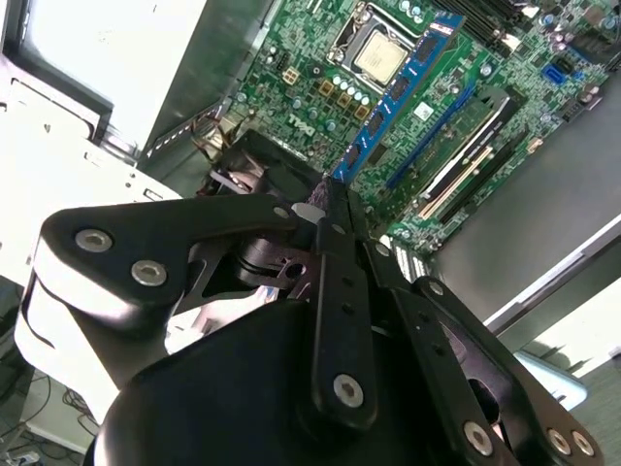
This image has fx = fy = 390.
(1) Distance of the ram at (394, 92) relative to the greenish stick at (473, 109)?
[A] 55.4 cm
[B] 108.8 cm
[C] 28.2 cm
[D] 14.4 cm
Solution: [D] 14.4 cm
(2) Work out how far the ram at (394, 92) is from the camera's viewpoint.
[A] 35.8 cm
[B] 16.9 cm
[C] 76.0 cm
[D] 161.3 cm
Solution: [B] 16.9 cm
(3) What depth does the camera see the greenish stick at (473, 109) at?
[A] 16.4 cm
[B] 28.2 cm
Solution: [B] 28.2 cm
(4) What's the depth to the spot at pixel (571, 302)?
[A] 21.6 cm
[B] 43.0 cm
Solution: [A] 21.6 cm
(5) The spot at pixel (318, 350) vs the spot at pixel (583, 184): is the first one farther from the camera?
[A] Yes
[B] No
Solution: [B] No
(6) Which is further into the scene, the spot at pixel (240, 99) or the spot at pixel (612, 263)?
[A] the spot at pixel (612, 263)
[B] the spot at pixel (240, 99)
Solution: [B] the spot at pixel (240, 99)
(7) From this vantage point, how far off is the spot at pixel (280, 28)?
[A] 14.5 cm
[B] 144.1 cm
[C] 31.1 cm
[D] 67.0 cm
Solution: [C] 31.1 cm
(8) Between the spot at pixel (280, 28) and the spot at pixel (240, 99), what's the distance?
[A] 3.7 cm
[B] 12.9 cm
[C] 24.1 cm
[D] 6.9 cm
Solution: [D] 6.9 cm
